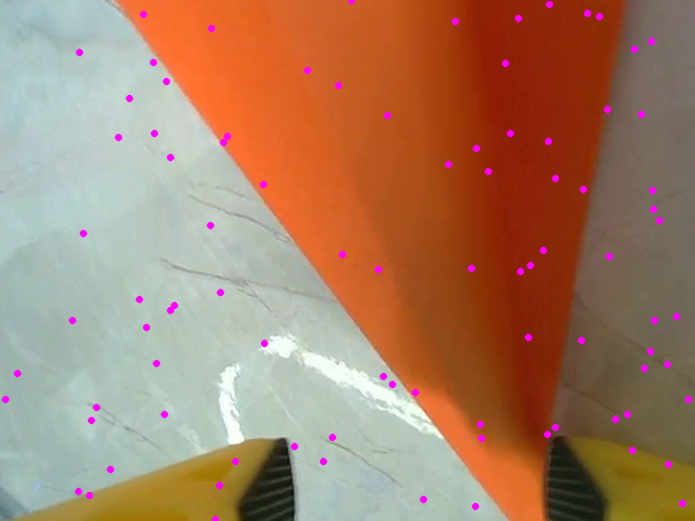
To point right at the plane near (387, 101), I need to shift 0.5 centimeters left and 4.9 centimeters up.
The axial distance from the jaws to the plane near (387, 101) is 2.1 centimeters.
